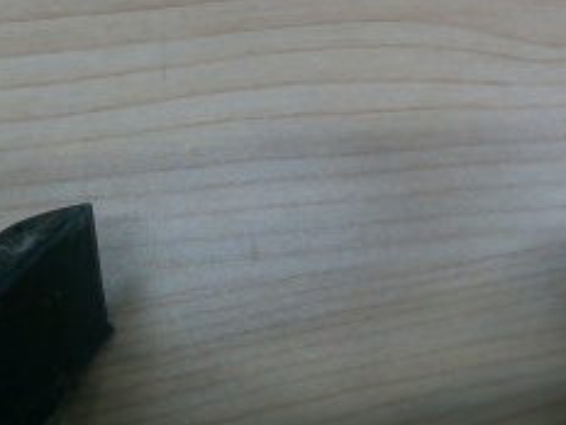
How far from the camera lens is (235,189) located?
0.351 ft

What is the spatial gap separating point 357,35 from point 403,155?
0.033m

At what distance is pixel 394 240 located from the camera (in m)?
0.101

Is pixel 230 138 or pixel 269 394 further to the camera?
pixel 230 138

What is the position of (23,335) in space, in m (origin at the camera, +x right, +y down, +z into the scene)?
(-0.033, 0.015, 0.068)

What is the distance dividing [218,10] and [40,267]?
0.263ft

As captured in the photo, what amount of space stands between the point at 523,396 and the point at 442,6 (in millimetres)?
89

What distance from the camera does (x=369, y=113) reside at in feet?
0.372

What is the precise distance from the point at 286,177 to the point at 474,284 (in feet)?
0.138

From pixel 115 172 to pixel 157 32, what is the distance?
0.037m

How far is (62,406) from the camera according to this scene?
0.091 meters

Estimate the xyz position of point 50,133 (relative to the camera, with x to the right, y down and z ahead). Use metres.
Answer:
(-0.049, -0.017, 0.114)

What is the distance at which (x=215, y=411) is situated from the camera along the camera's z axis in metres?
0.090

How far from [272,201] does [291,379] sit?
1.35 inches

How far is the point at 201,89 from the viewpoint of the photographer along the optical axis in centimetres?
11.7

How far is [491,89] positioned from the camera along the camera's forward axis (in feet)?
0.377

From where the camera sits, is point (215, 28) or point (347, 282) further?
point (215, 28)

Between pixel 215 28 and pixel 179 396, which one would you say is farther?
pixel 215 28

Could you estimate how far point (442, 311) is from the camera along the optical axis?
96 mm

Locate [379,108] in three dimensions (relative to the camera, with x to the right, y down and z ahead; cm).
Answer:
(2.1, -2.3, 11.4)

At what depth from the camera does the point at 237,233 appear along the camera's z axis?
4.06 inches
